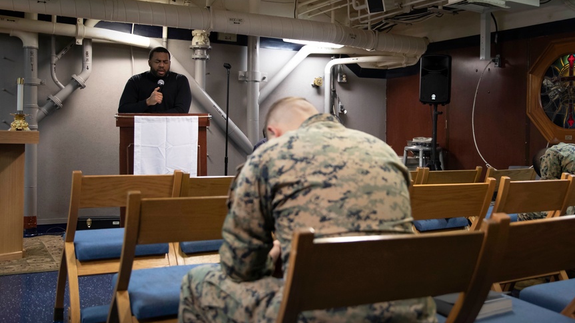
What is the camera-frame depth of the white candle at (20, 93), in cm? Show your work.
Edge pixels: (20, 77), (19, 113)
Physical size across the line of sight ≈ 26.6 cm
Apparent size = √((20 - 19)² + (113 - 77)²) = 36 px
Focal length ≈ 550 px
Distance from the camera = focal length × physical size / apparent size = 550 × 26.6 / 36 = 406.4 cm
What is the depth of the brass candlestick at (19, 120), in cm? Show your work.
Edge pixels: (8, 129), (30, 129)
Physical size across the line of sight ≈ 16.4 cm
Apparent size = 30 - 8 = 22 px
Distance from the camera = focal length × physical size / apparent size = 550 × 16.4 / 22 = 410.0 cm
